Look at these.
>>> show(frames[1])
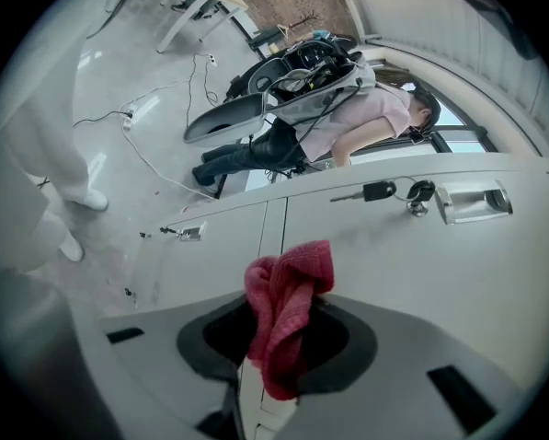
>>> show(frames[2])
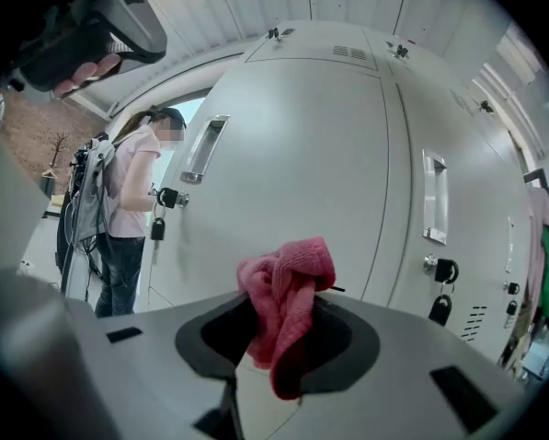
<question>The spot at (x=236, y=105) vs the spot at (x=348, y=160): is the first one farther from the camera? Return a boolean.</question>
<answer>True</answer>
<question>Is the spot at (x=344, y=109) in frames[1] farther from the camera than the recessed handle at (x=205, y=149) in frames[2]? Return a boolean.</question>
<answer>True</answer>
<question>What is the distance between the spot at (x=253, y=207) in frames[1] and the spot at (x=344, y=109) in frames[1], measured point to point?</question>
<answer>Around 19.2 inches</answer>
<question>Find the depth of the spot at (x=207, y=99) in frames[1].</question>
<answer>Around 43.9 inches</answer>
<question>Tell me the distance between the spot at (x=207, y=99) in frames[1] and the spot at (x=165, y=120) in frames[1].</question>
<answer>Around 22.6 inches</answer>
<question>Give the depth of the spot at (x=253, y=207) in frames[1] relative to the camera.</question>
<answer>Around 8.0 inches</answer>
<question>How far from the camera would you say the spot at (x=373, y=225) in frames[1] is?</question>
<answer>Around 4.3 inches</answer>
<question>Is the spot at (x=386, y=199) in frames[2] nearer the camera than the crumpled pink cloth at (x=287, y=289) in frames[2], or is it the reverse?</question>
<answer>The crumpled pink cloth at (x=287, y=289) in frames[2]</answer>
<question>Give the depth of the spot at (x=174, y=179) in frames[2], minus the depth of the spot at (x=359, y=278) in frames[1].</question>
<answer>2.7 inches</answer>
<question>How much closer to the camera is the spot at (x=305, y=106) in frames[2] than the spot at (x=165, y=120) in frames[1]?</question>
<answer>26.2 inches</answer>
